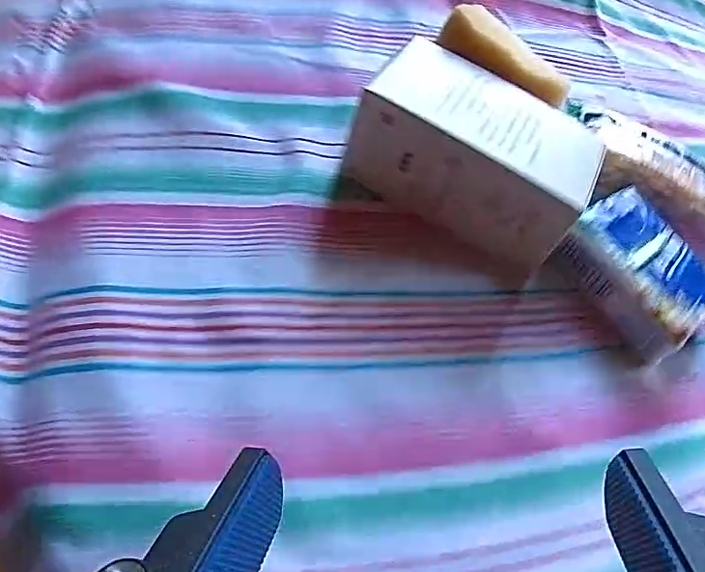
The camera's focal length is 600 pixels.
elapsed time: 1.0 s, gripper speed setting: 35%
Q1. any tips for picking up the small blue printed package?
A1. grip its sides gently so it doesn't get crushed

Q2. What's the camera's distance to the point near [282, 358] (mm)? Leave out the unit.
A2. 208

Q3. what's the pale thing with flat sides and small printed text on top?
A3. a white box

Q4. Hey, which is nearer the camera, the white box near [475, 165] or the spot at pixel [330, 174]?
A4. white box near [475, 165]

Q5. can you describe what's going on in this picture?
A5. a few packages and a yellowish block are bunched together toward the upper right of a colorful striped cloth. two dark gripper fingers poke in from the bottom, and they aren't holding anything. the rest of the cloth is mostly empty.

Q6. Compare the depth of the spot at pixel [294, 553] and the yellow block near [504, 54]. Which is farther?
A6. yellow block near [504, 54]

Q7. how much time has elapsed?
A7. 1.0 s

